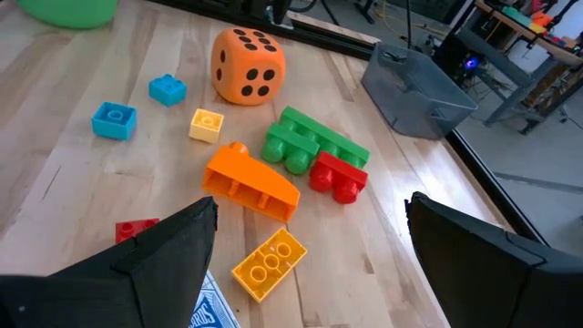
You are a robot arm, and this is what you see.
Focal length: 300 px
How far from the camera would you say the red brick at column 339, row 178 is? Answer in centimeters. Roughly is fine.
Close to 34 cm.
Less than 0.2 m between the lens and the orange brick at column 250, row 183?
No
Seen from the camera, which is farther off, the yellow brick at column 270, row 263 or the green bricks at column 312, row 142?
The green bricks, it's more distant.
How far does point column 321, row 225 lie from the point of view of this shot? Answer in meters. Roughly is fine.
Roughly 0.32 m.
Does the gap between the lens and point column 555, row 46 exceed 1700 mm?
Yes
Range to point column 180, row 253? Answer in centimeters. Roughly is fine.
Maybe 8 cm.
